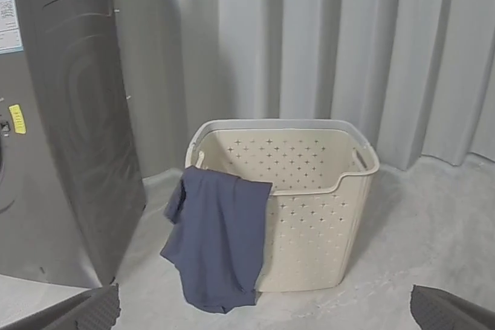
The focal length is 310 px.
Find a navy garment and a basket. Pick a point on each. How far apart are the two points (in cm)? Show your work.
Navy garment: pixel (214, 246), depth ≈ 58.8 cm
Basket: pixel (318, 166), depth ≈ 83.1 cm
Offset across the image ≈ 28.1 cm
Depth offset = 83.1 − 58.8 = 24.3 cm
Straight-line distance = √(offset across the image² + depth offset²) = √(28.1² + 24.3²) = 37.1 cm
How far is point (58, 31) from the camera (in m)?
0.517
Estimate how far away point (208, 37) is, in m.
0.993
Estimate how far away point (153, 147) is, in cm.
111.6
